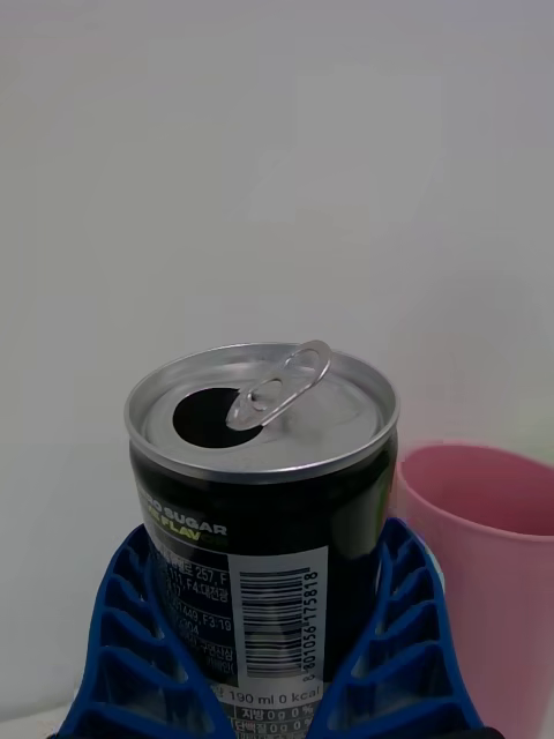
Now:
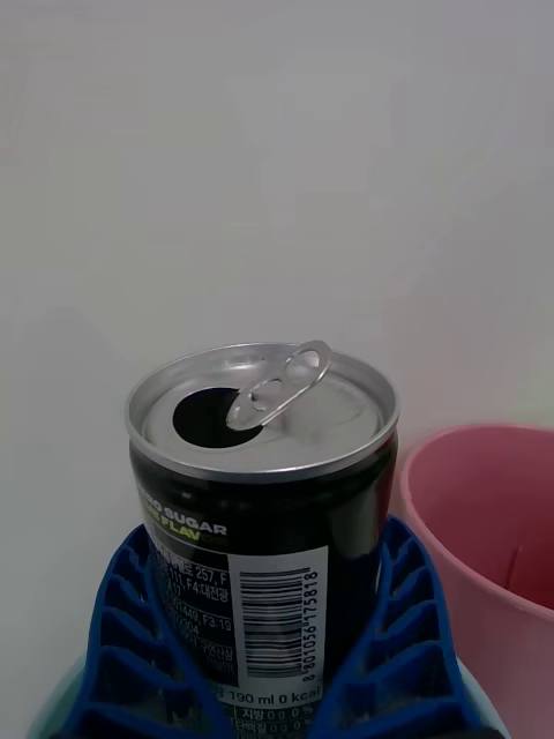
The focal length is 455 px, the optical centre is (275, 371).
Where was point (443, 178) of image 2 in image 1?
[431, 277]
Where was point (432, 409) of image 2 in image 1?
[423, 426]
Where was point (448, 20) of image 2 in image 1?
[434, 195]
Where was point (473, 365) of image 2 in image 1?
[453, 399]
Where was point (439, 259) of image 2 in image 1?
[428, 325]
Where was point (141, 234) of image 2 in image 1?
[258, 294]
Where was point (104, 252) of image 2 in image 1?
[238, 301]
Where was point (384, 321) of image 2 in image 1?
[392, 360]
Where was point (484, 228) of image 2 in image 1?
[458, 309]
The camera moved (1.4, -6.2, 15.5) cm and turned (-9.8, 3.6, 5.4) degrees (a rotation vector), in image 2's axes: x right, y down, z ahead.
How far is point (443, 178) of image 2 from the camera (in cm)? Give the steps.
In image 1: (431, 277)
Lens distortion: small
With the camera's turn undone = (431, 277) rotated by (9.8, -3.6, -5.4) degrees = (394, 181)
Parallax in x = 394 - 443 = -49 px
Pixels from centre = 394 - 275 = 119 px
Depth = (focal length × move right - pixels from centre × move ahead) / parallax = (455 × 1.4 - 119 × 15.5) / (-49) = (637 - 1844.5) / (-49) = -1207.5 / (-49) = 24.6 cm
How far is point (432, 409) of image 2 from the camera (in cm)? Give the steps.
In image 1: (423, 426)
Lens distortion: small
With the camera's turn undone = (423, 426) rotated by (9.8, -3.6, -5.4) degrees = (392, 335)
Parallax in y = 335 - 409 = -74 px
Pixels from centre = 335 - 371 = -36 px
Depth = (focal length × move down - pixels from centre × move ahead) / parallax = (455 × (-6.2) - (-36) × 15.5) / (-74) = (-2821 - (-558)) / (-74) = -2263 / (-74) = 30.6 cm
